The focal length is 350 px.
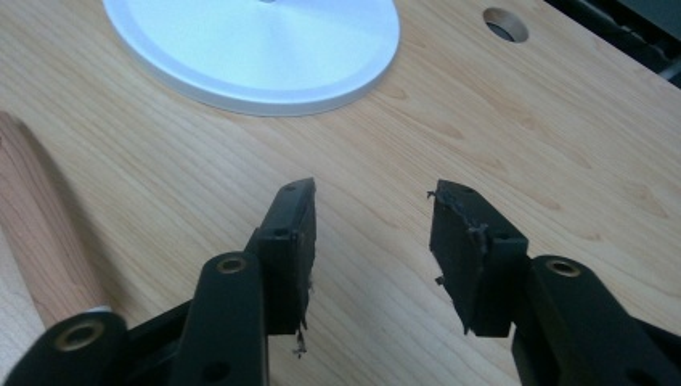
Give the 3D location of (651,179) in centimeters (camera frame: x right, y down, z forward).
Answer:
(25.7, -1.1, 28.6)

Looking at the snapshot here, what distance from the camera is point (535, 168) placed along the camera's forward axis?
0.26 metres

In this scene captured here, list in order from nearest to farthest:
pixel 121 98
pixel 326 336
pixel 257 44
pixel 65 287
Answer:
pixel 65 287 → pixel 326 336 → pixel 121 98 → pixel 257 44

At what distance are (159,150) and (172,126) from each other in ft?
0.06

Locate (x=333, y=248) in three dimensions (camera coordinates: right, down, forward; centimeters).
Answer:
(-0.4, 3.0, 19.0)

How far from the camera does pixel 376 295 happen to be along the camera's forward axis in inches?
7.27

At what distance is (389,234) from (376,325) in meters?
0.05

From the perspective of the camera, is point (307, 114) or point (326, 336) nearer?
point (326, 336)

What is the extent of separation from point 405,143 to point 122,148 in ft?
0.56

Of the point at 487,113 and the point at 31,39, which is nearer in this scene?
the point at 31,39

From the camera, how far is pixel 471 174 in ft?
0.79

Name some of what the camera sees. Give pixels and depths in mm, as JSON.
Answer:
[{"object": "wooden handle", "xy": [36, 242], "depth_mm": 139}, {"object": "tabletop", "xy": [505, 24], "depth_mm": 350}]

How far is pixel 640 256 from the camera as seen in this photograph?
24.5 centimetres

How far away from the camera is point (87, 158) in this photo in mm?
180

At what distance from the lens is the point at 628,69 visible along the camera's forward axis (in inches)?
13.91

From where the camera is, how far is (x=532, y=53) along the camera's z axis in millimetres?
323

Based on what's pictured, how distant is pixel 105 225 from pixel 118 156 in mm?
39

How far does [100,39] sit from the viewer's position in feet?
0.71
